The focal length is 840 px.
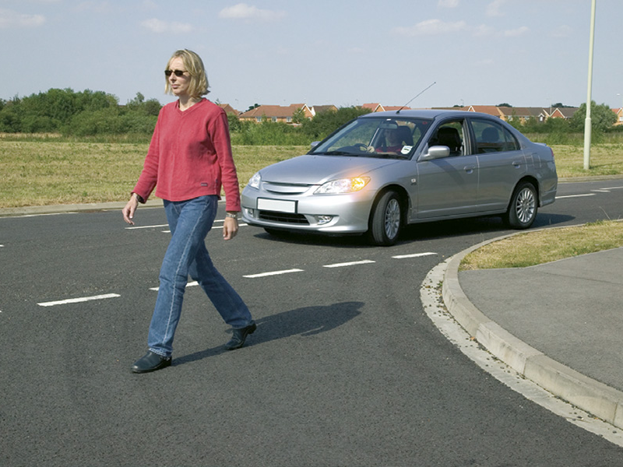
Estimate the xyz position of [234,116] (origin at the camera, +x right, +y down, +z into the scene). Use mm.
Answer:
(-7285, -11022, 78889)

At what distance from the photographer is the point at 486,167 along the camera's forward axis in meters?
11.7

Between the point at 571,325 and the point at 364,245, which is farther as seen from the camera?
the point at 364,245

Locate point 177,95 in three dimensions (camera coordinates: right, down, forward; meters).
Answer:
(-0.81, -0.84, 5.12)

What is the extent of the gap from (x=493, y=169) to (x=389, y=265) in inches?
133

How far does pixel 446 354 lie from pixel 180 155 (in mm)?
2196

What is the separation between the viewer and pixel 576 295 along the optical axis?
6.97 metres

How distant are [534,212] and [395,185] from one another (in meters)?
3.05

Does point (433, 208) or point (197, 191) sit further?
point (433, 208)

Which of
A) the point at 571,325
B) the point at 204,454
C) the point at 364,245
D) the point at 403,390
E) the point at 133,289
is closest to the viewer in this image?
the point at 204,454

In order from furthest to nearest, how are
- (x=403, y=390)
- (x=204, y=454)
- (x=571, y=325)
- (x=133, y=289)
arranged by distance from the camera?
(x=133, y=289), (x=571, y=325), (x=403, y=390), (x=204, y=454)

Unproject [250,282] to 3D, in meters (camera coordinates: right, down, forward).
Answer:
(-0.59, 0.48, 8.10)

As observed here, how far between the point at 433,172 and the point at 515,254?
2059 mm

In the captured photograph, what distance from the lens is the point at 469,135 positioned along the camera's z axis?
1176 centimetres

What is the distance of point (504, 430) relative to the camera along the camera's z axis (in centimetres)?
421

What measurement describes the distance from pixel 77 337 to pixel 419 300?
9.81 ft

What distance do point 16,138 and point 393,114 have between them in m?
57.9

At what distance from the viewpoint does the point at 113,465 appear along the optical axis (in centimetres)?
369

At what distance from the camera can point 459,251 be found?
10.2 meters

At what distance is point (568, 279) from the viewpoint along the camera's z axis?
7687 mm

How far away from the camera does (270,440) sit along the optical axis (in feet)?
13.2

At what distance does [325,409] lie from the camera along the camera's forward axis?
449 cm
